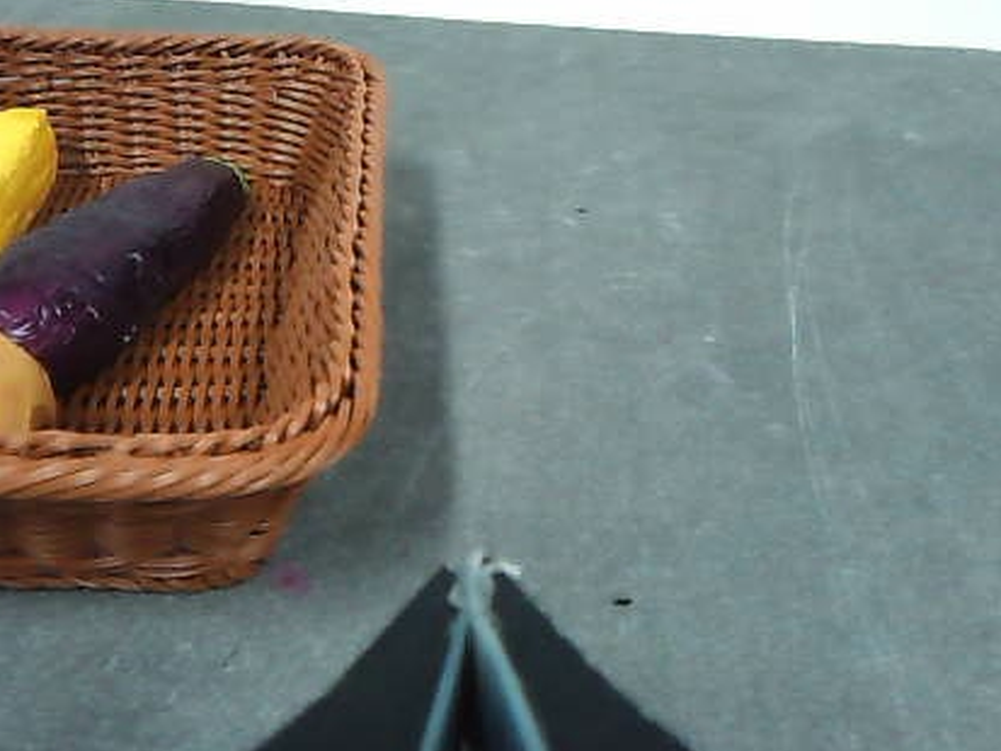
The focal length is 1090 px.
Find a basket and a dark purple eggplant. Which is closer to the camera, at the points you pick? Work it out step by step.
Basket: at (175, 466), depth ≈ 23.2 cm
Dark purple eggplant: at (78, 284), depth ≈ 31.7 cm
Depths: 23.2 < 31.7
Closer to the camera: basket
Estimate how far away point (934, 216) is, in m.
0.51
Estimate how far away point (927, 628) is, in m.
0.29
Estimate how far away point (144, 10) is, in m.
0.68
